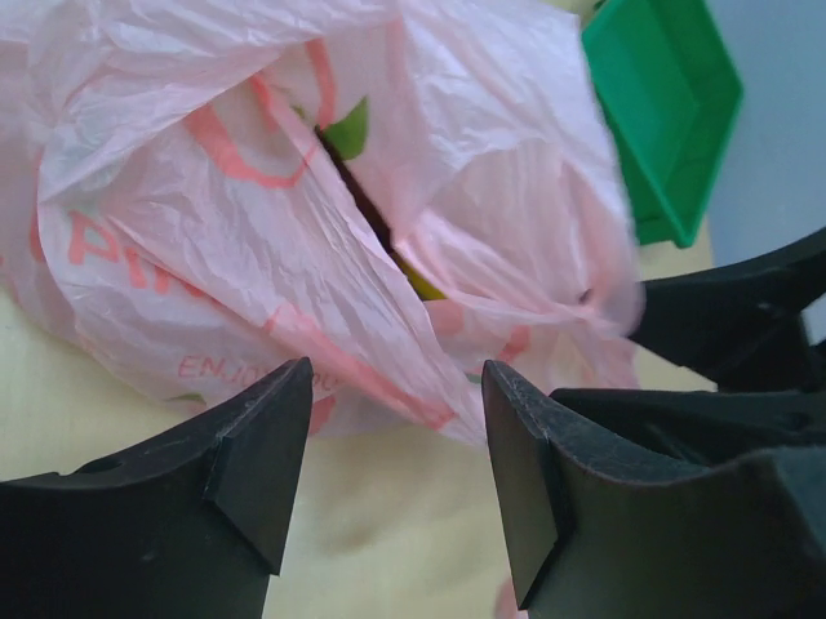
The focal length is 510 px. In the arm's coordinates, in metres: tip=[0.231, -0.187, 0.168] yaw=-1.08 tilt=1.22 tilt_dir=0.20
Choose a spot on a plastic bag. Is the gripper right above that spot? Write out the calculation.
Plastic bag: at (185, 235)
Where the gripper would land: (224, 399)
Offset right in the picture ~ -0.047 m
Offset up in the picture ~ 0.055 m
Picture right, in the arm's axes = (cos(yaw), sin(yaw)) = (cos(-1.08), sin(-1.08)) = (0.471, -0.882)
Picture up, in the arm's axes = (-sin(yaw), cos(yaw)) = (0.882, 0.471)
Move = offset right * picture right + offset up * picture up = -0.047 * (0.471, -0.882) + 0.055 * (0.882, 0.471) = (0.026, 0.067) m
Goal = tip + move = (0.231, -0.187) + (0.026, 0.067) = (0.257, -0.120) m
Distance to move = sqrt(0.026**2 + 0.067**2) = 0.072 m
Lined up (within 0.02 m)? 0.072 >= 0.02, so no
